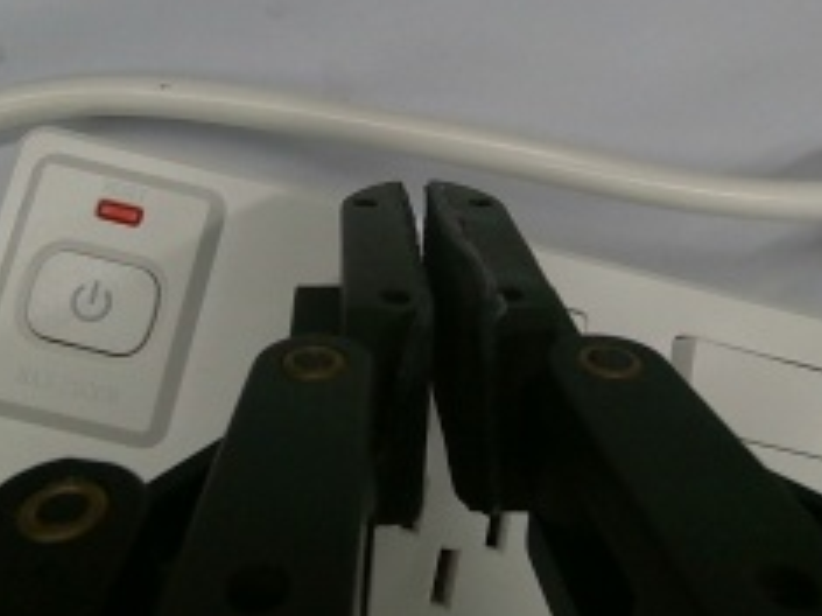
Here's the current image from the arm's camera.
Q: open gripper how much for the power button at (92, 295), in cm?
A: Somewhere near 1.8 cm.
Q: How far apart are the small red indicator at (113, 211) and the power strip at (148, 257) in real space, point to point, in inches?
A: About 0.3 in.
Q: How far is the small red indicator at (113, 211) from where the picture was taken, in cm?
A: The depth is 11.2 cm.
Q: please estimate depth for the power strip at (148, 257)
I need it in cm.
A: The camera is 11.2 cm from the power strip at (148, 257).
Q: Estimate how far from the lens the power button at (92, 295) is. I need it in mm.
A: Roughly 110 mm.
